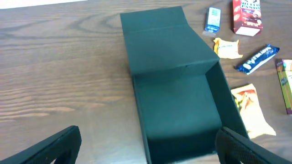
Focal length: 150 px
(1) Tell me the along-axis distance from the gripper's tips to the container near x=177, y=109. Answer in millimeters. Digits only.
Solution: 228
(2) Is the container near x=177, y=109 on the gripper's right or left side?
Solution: right
